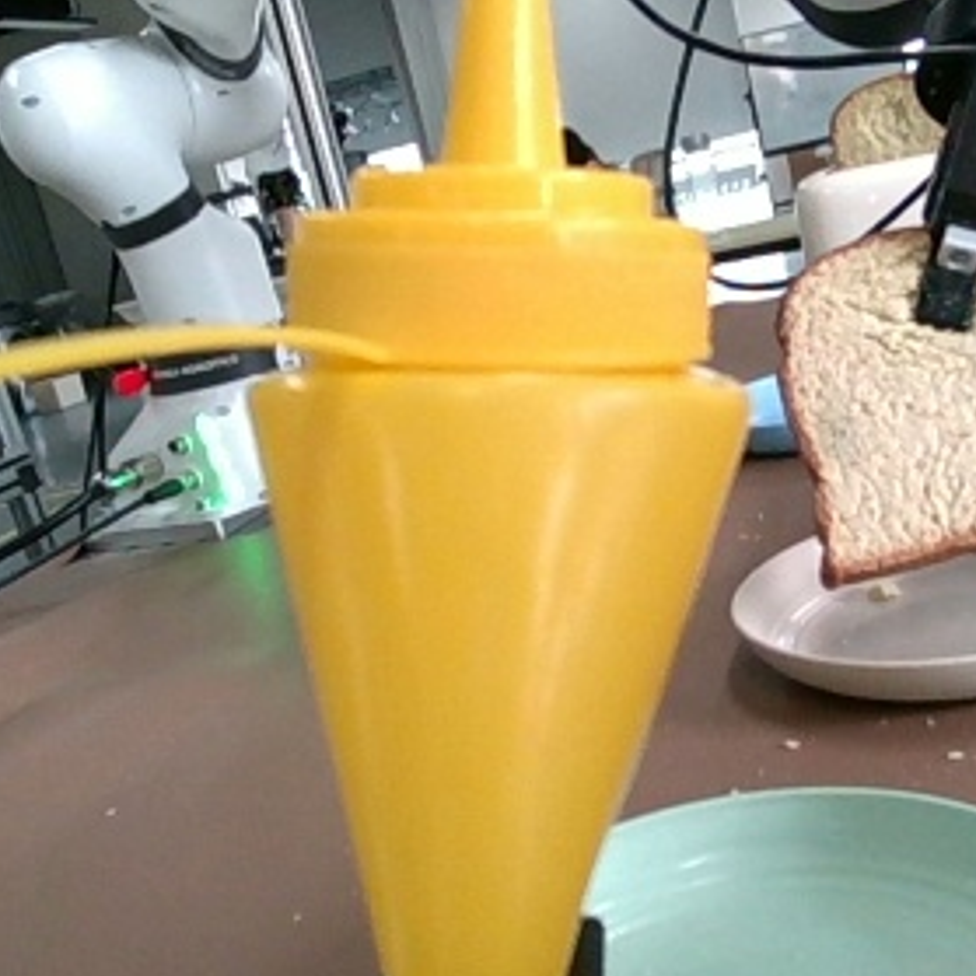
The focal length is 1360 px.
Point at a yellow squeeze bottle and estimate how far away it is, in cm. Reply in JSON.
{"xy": [498, 498], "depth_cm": 10.5}
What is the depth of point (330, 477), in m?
0.107
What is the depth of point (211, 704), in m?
0.708
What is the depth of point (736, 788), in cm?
48.8
